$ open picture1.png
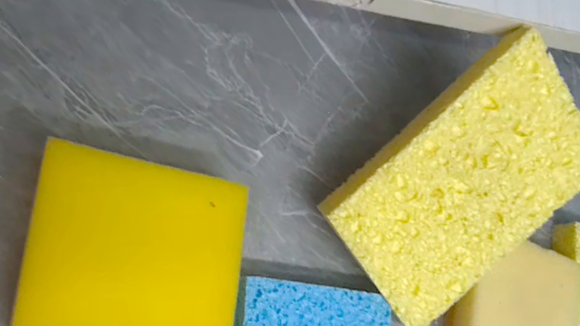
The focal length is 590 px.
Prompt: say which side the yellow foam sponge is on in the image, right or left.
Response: Right.

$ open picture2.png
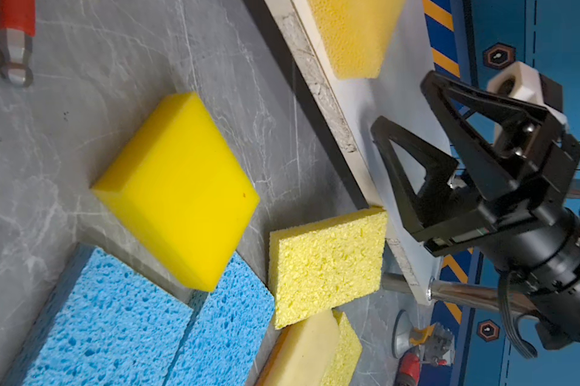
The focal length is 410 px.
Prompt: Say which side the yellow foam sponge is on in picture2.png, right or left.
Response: Left.

